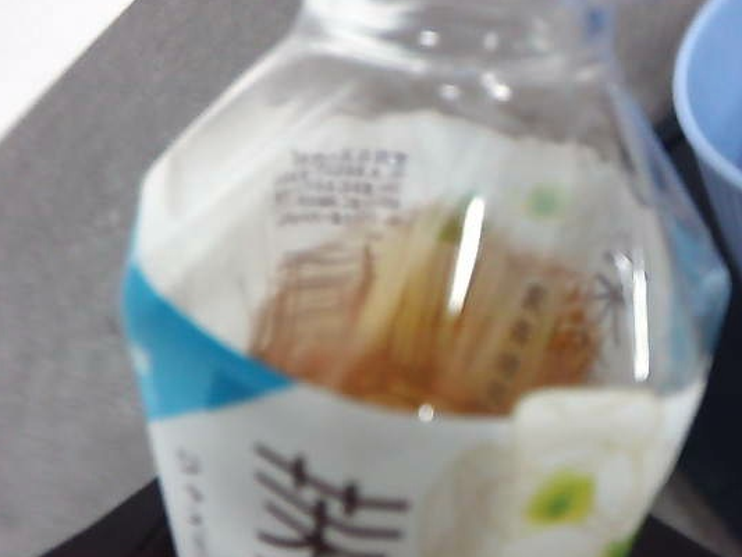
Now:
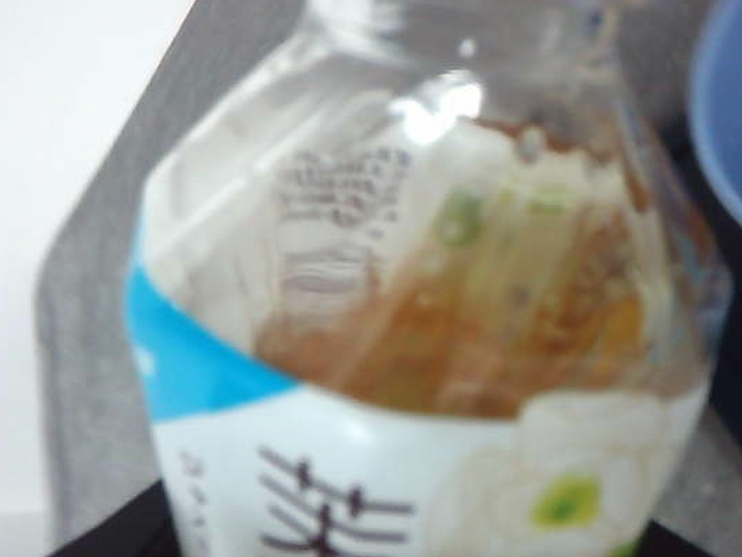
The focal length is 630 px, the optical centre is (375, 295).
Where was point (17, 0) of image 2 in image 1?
out of view
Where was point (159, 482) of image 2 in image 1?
on the gripper
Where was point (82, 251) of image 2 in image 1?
out of view
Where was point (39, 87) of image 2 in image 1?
out of view
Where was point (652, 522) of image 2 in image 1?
on the gripper
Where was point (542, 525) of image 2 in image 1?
on the gripper
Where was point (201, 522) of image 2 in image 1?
on the gripper
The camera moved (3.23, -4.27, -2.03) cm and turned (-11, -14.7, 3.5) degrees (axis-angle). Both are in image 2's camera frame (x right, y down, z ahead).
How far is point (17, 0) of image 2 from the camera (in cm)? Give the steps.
In image 1: out of view, so can't triangulate
Depth: about 50.9 cm
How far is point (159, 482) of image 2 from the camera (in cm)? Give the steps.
In image 1: it moves with the camera, so can't triangulate
Depth: about 9.9 cm
